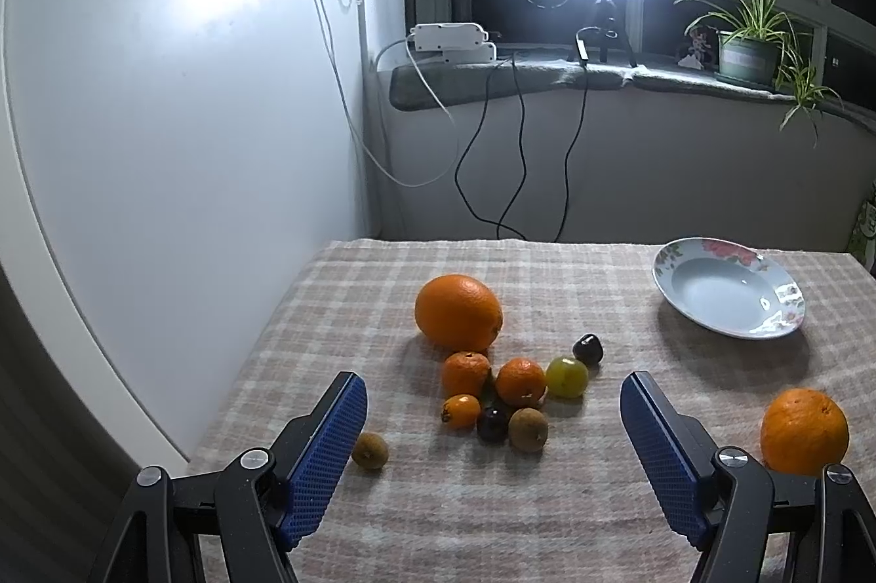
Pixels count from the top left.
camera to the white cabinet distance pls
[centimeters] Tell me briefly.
24.0 cm from the camera.

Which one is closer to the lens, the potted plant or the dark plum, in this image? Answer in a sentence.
The nearer one is the dark plum.

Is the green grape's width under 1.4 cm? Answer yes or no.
no

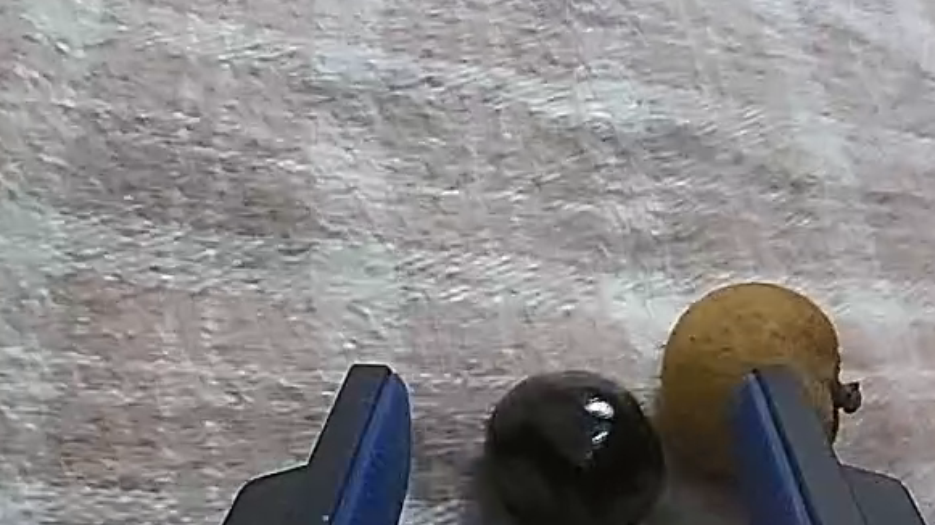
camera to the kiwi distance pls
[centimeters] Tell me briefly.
13.5 cm from the camera.

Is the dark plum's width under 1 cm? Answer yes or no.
no

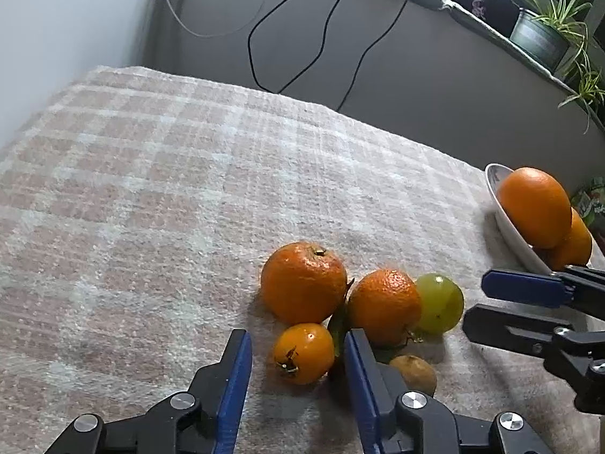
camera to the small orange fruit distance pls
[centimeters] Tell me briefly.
12.1 cm from the camera.

